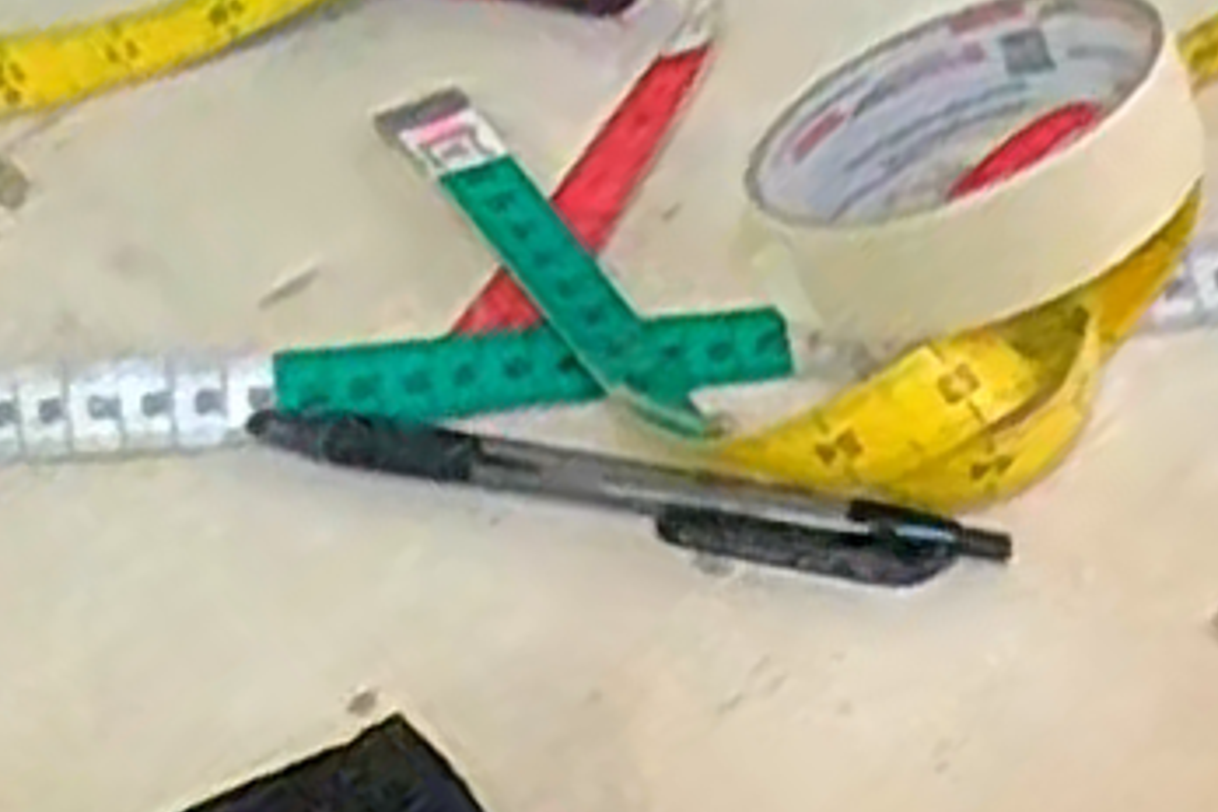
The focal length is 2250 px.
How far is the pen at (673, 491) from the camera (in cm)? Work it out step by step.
Edge pixels: (245, 426), (1007, 561)
Actual span across the view ≈ 14.2 cm
Apparent span = sqrt((1007 - 245)^2 + (561 - 426)^2) = 774 px
Distance from the camera = focal length * actual span / apparent span = 2250 * 14.2 / 774 = 41.3 cm
